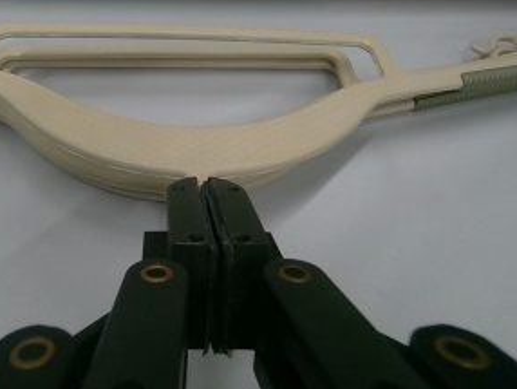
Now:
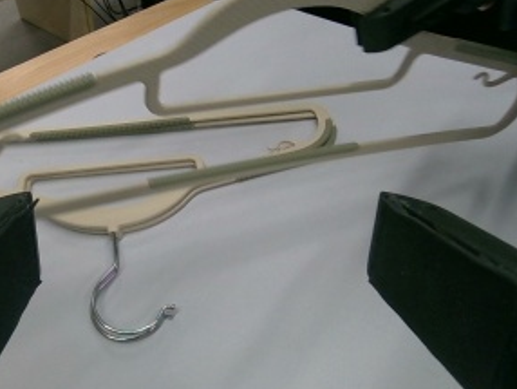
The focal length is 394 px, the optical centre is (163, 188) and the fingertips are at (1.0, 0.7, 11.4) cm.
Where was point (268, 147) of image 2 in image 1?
[473, 47]
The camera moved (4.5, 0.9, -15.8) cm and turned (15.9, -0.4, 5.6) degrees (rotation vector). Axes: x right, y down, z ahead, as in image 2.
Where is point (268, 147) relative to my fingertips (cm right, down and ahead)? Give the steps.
Match in image 1: (473, 47)
Lens distortion: small
Without the rotation = (473, 47) rotated by (-15.9, 0.4, -5.6) degrees = (448, 134)
Shift in x = 448 - 268 = 180 px
Pixels from centre = 448 - 163 = 285 px
Depth = (focal length × move right - pixels from centre × move ahead) / shift = (394 × 4.5 - 285 × (-15.8)) / 180 = (1773 - (-4503)) / 180 = 6276 / 180 = 34.9 cm
Right of the camera = (x - centre x) × depth / focal length = (268 - 163) × 34.9 / 394 = 9.3 cm
Down from the camera = (y - centre y) × depth / focal length = (147 - 188) × 34.9 / 394 = -3.6 cm
From the fingertips = (right, down, depth) - fingertips = (9.3, -3.6, 34.9) - (1.0, 0.7, 11.4) = (8.3, -4.3, 23.5) cm
Is that point where the fingertips would close? no
